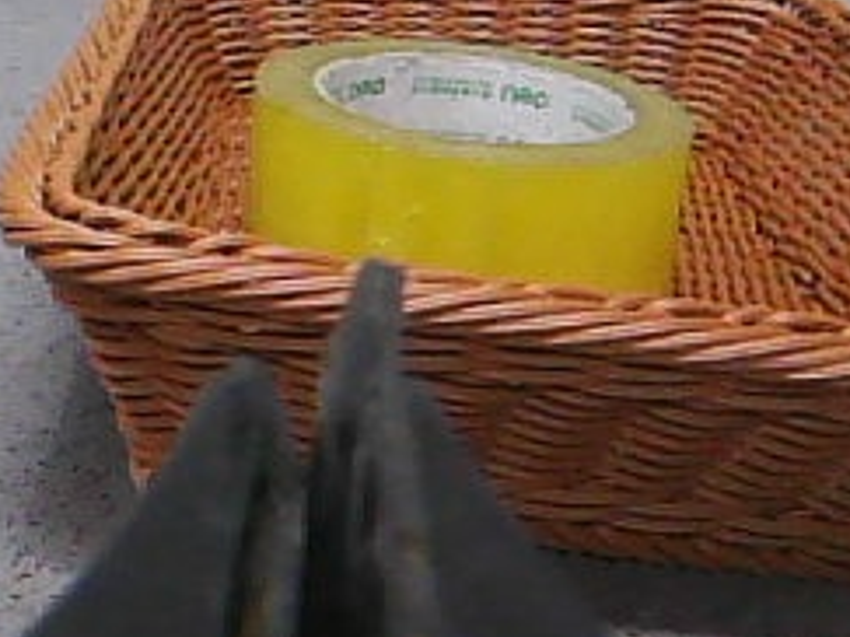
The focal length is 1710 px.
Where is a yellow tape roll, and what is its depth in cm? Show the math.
Pixel: (480, 159)
Endpoints: (253, 130), (680, 186)
Size in pixels = sqrt((680 - 253)**2 + (186 - 130)**2) = 431 px
True size ~ 10.3 cm
Depth = focal length * true size / size in pixels = 1710 * 10.3 / 431 = 40.9 cm
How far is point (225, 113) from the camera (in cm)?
58.0
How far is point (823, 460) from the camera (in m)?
0.317
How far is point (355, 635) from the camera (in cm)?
9.3
